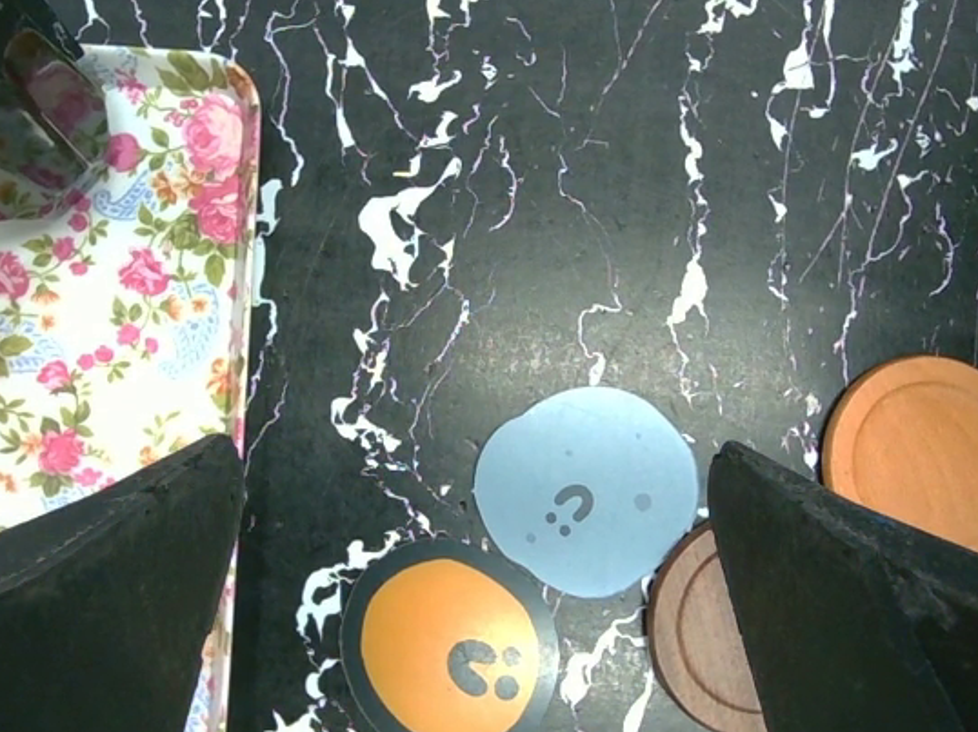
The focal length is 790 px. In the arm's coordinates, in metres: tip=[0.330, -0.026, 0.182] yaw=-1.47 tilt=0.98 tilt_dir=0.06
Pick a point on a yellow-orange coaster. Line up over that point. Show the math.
Yellow-orange coaster: at (449, 638)
Going straight down, the gripper lands at: (449, 446)
Error right in the image ≈ 0.000 m
Error up in the image ≈ -0.075 m
Image right, in the arm's axes = (cos(yaw), sin(yaw)) = (cos(-1.47), sin(-1.47)) = (0.101, -0.995)
Image up, in the arm's axes = (-sin(yaw), cos(yaw)) = (0.995, 0.101)
Move = error right · image right + error up · image up = 0.000 · (0.101, -0.995) + (-0.075) · (0.995, 0.101) = (-0.075, -0.008) m
Target = tip + move = (0.330, -0.026) + (-0.075, -0.008) = (0.255, -0.034) m
Distance to move = √((-0.075)² + (-0.008)²) = 0.075 m
Lined up already (within 0.02 m)? 0.075 ≥ 0.02, so no
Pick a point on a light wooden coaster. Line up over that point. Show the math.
Light wooden coaster: at (926, 444)
Going straight down, the gripper lands at: (449, 446)
Error right in the image ≈ 0.195 m
Error up in the image ≈ 0.001 m
Image right, in the arm's axes = (cos(yaw), sin(yaw)) = (cos(-1.47), sin(-1.47)) = (0.101, -0.995)
Image up, in the arm's axes = (-sin(yaw), cos(yaw)) = (0.995, 0.101)
Move = error right · image right + error up · image up = 0.195 · (0.101, -0.995) + 0.001 · (0.995, 0.101) = (0.021, -0.194) m
Target = tip + move = (0.330, -0.026) + (0.021, -0.194) = (0.351, -0.220) m
Distance to move = √(0.021² + (-0.194)²) = 0.195 m
Lined up already (within 0.02 m)? 0.195 ≥ 0.02, so no
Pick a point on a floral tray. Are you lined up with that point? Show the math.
Floral tray: at (100, 289)
Going straight down, the gripper lands at: (449, 446)
Error right in the image ≈ -0.139 m
Error up in the image ≈ 0.061 m
Image right, in the arm's axes = (cos(yaw), sin(yaw)) = (cos(-1.47), sin(-1.47)) = (0.101, -0.995)
Image up, in the arm's axes = (-sin(yaw), cos(yaw)) = (0.995, 0.101)
Move = error right · image right + error up · image up = -0.139 · (0.101, -0.995) + 0.061 · (0.995, 0.101) = (0.047, 0.144) m
Target = tip + move = (0.330, -0.026) + (0.047, 0.144) = (0.377, 0.118) m
Distance to move = √(0.047² + 0.144²) = 0.151 m
Lined up (within 0.02 m)? 0.151 ≥ 0.02, so no
